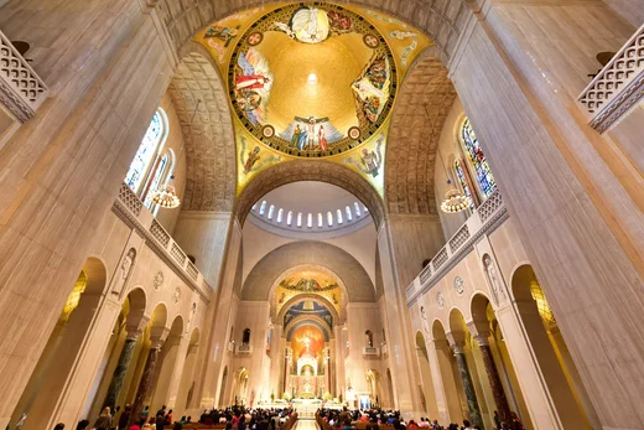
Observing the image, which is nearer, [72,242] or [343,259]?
[72,242]

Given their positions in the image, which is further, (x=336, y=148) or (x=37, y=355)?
(x=336, y=148)

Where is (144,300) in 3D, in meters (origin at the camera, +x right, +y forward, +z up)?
(-4.71, 7.63, -2.25)

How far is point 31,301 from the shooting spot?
3.41 metres

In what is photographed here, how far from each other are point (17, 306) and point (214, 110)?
10.2 m

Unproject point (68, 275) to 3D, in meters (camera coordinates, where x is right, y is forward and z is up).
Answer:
(-3.49, 3.94, -0.84)

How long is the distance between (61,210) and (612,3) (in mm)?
9609

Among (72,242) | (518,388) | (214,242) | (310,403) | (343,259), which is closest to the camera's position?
(72,242)

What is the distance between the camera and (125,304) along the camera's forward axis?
8.86 metres

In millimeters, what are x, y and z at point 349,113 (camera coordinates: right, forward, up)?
(1298, 14524, 4901)

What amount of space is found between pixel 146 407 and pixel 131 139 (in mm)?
8089

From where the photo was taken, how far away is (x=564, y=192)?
3.98 m

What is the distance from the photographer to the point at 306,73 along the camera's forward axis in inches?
553

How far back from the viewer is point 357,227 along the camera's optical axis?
2068cm

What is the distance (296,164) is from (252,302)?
37.2ft

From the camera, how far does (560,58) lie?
4.71 metres

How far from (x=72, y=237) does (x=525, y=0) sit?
340 inches

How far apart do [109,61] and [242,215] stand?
1013cm

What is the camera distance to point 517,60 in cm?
510

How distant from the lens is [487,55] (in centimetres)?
572

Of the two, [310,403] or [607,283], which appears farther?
[310,403]

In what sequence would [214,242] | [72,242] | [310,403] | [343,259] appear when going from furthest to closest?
[310,403] → [343,259] → [214,242] → [72,242]

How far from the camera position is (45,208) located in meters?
3.59
